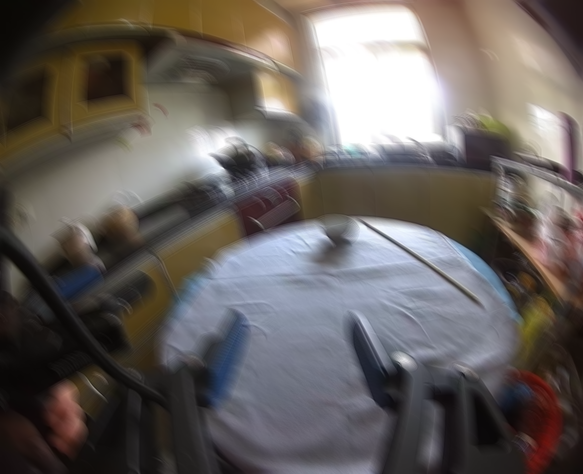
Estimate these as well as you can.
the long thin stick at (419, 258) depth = 55.4 cm.
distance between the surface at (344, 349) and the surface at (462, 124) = 191.1 cm.
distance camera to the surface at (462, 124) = 116.4 cm.
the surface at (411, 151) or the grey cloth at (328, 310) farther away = The surface at (411, 151).
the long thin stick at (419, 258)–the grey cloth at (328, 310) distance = 31.3 cm.
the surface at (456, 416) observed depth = 4.8 cm.
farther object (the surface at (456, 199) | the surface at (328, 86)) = The surface at (328, 86).
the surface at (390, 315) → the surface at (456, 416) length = 38.1 cm.
